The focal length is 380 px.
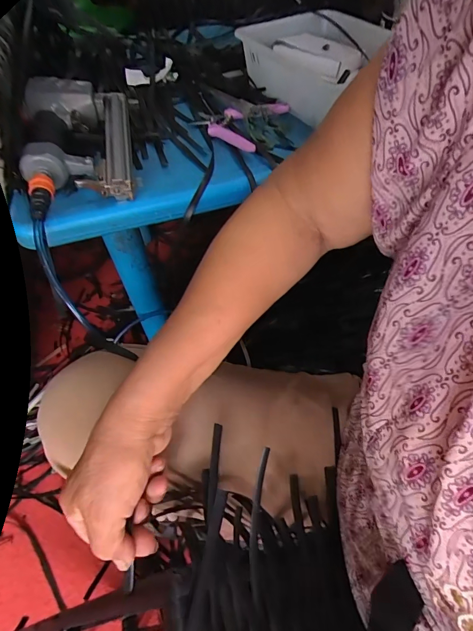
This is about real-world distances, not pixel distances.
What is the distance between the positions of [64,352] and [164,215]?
59.7 cm

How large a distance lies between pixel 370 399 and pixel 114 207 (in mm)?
403

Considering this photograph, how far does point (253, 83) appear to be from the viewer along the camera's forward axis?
2.123 feet

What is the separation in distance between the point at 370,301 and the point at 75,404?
2.514 feet

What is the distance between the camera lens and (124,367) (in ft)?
1.175

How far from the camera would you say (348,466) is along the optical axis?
0.329 meters

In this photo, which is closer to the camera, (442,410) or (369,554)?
(442,410)

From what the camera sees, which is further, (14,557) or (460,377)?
(14,557)

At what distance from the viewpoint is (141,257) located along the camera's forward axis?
640 mm

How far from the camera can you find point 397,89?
0.581 ft

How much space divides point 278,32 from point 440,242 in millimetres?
628

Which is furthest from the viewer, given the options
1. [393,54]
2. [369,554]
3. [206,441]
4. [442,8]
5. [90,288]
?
[90,288]

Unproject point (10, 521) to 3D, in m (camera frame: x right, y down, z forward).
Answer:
(-0.431, 0.394, 0.719)

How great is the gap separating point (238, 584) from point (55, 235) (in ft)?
1.404

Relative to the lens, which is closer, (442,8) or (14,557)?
(442,8)

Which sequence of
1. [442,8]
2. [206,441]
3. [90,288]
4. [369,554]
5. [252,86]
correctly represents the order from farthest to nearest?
[90,288], [252,86], [206,441], [369,554], [442,8]

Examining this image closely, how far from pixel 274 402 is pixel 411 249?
0.213m

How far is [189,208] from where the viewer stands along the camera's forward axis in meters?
0.507

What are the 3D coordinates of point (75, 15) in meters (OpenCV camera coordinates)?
(-0.295, -0.550, 0.689)

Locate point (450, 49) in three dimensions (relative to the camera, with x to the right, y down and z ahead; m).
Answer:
(0.089, -0.110, 0.156)

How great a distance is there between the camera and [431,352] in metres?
0.185

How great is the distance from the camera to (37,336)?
951 mm

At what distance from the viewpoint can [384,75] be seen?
0.182 metres
